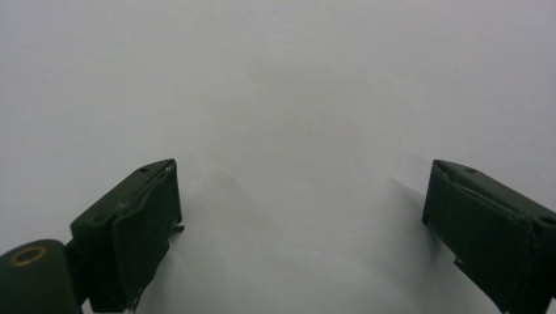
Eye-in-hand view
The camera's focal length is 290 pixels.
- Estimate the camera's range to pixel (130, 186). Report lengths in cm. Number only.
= 7.3
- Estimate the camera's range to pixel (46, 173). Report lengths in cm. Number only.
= 11.6
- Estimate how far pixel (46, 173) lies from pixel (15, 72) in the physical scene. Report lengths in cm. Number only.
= 6.4
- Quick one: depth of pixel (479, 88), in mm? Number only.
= 138
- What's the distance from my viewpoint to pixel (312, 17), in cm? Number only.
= 15.5
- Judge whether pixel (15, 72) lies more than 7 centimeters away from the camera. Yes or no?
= yes
